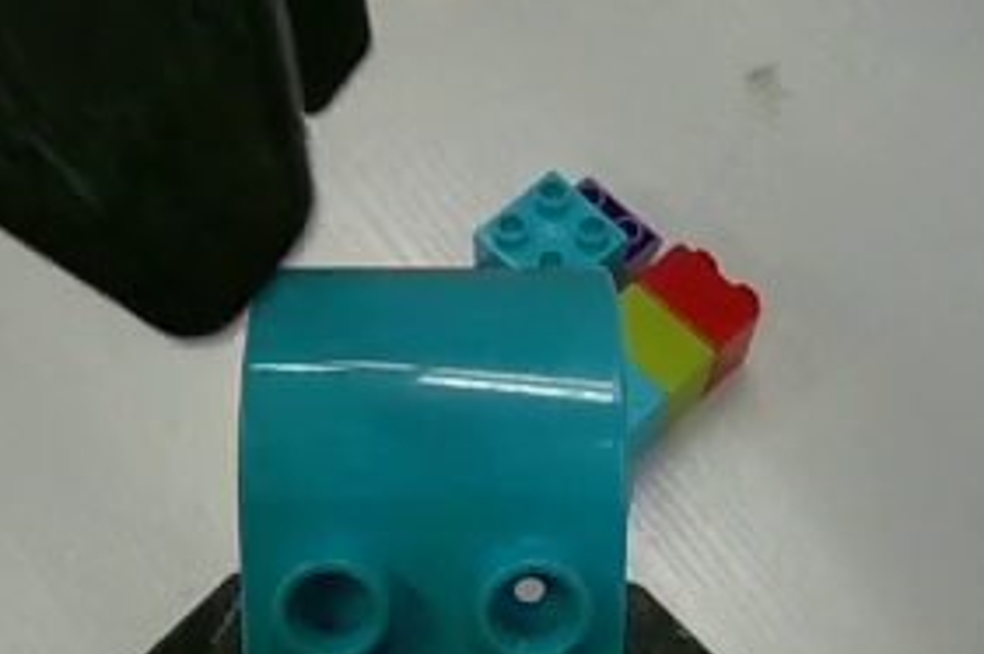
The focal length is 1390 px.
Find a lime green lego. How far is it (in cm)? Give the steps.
Pixel: (667, 347)
Edge pixels: (630, 285), (697, 399)
Size in pixels = √((697 - 630)² + (399 - 285)²) = 132 px
True size ≈ 3.7 cm
Depth = focal length · true size / size in pixels = 1390 · 3.7 / 132 = 39.0 cm
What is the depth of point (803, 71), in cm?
45.2
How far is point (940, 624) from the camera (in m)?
0.375
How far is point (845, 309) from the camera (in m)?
0.416
